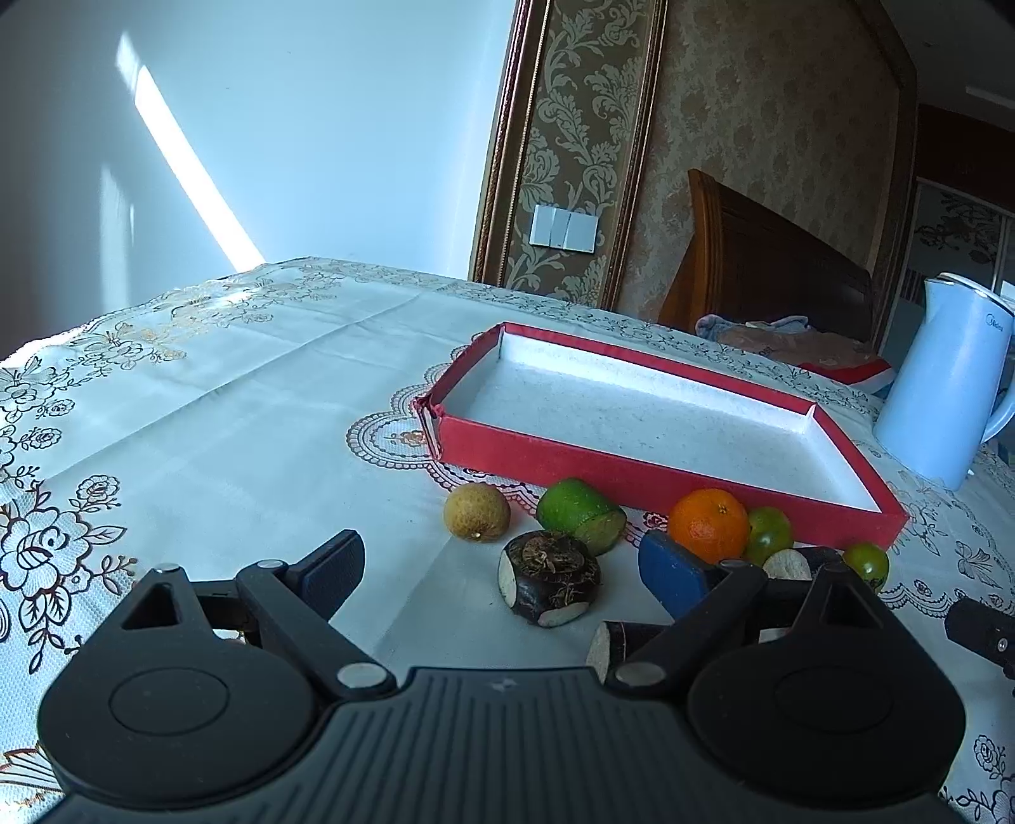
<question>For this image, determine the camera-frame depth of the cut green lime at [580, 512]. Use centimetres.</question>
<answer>~20.6 cm</answer>
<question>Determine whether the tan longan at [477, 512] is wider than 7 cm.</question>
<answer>No</answer>
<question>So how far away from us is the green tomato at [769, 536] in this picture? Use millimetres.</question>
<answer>~213 mm</answer>
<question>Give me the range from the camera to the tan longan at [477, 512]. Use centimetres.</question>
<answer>~20.3 cm</answer>
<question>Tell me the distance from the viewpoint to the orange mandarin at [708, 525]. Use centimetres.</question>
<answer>~20.9 cm</answer>
